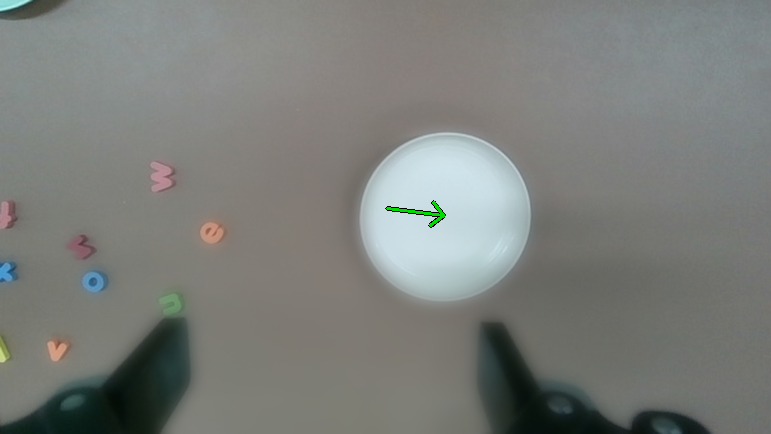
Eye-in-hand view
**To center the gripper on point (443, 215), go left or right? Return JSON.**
{"answer": "right"}

